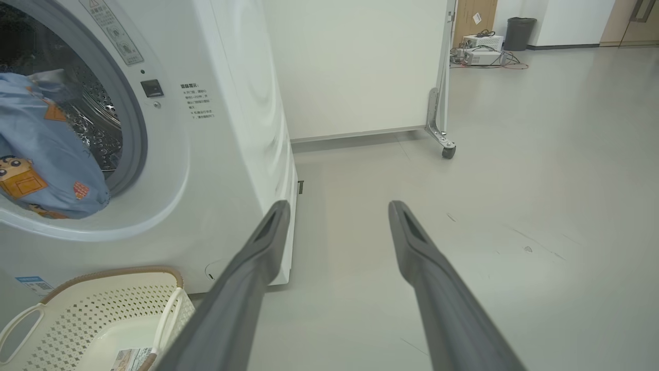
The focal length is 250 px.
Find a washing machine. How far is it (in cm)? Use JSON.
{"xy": [172, 112], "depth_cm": 34.1}
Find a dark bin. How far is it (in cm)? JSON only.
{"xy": [520, 24], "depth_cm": 213.3}
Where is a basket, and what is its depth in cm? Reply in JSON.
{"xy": [120, 309], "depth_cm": 53.0}
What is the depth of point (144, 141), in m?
0.36
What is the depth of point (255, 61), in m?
0.47
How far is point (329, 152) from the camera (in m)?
1.11
